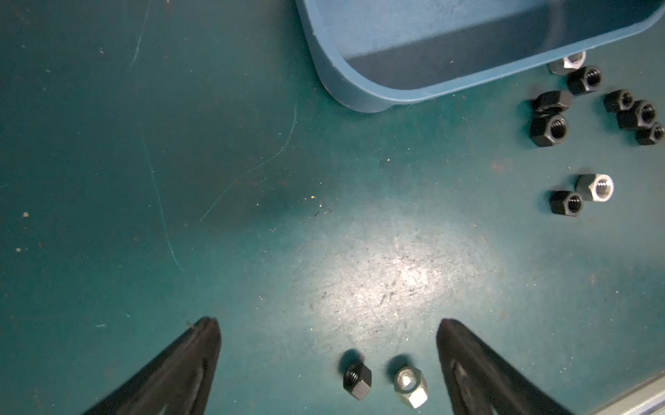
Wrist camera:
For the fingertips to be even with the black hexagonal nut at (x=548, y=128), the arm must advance 5.4 in.
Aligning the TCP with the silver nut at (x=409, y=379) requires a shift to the right.
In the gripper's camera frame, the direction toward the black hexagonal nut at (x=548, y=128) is up.
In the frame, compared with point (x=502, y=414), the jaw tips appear higher.
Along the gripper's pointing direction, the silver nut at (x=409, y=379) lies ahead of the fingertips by 1.9 in.
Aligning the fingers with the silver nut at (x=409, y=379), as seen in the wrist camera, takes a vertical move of 5.0 in down.
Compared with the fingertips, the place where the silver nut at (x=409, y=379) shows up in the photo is lower.
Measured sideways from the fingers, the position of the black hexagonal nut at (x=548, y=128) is 7.3 in right.
